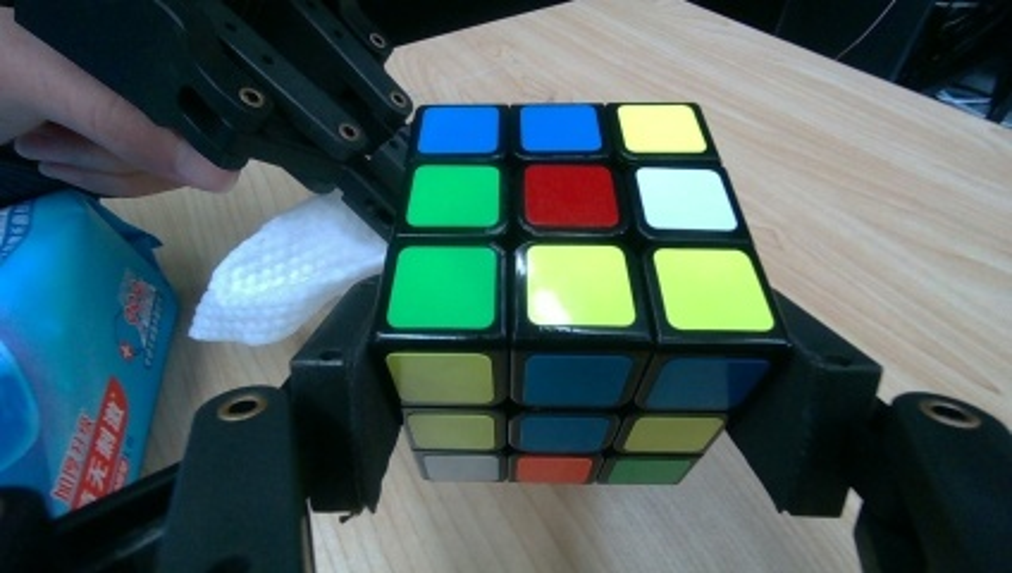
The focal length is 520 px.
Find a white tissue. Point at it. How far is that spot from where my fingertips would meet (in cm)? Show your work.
Where the fingertips would meet: pixel (546, 316), depth ≈ 11.2 cm
White tissue: pixel (313, 249), depth ≈ 14.2 cm
Ahead = object depth - fingertip depth = 14.2 - 11.2 = 3.0 cm
Right of the fingertips ≈ -6.1 cm
Down from the fingertips ≈ -1.7 cm
Total distance = √(ahead² + right² + down²) = √(3.0² + (-6.1)² + (-1.7)²) = 7.0 cm
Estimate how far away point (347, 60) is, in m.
0.138
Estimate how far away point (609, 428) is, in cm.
7.9
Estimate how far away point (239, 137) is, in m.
0.112
